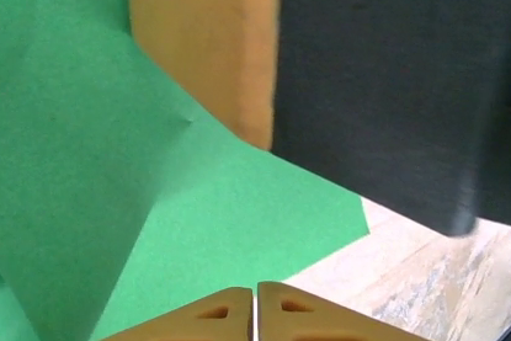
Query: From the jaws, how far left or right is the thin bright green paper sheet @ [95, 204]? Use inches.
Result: left by 1.3 inches
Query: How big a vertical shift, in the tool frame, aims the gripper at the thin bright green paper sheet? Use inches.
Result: up by 0.5 inches
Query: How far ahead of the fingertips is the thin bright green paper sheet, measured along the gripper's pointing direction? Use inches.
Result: 0.6 inches
